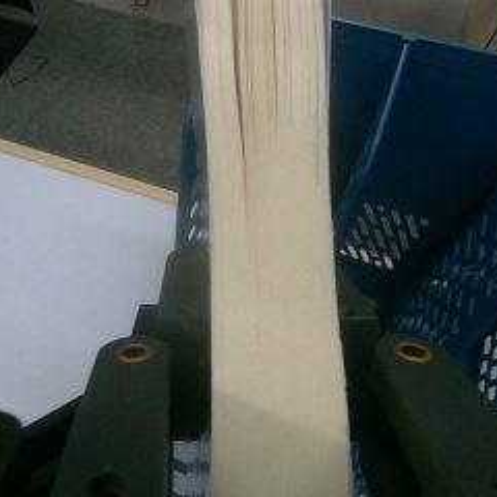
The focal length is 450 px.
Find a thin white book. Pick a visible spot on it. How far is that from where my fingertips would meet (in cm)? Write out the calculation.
Where the fingertips would meet: at (239, 275), depth ≈ 11.2 cm
Thin white book: at (280, 413), depth ≈ 6.7 cm
Forward = object depth - fingertip depth = 6.7 - 11.2 = -4.5 cm
Right of the fingertips ≈ 0.3 cm
Down from the fingertips ≈ 1.8 cm
Total distance = √(forward² + right² + down²) = √((-4.5)² + 0.3² + 1.8²) = 4.9 cm
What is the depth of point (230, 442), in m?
0.066
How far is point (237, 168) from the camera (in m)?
0.075
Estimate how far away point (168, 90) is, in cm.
148.4
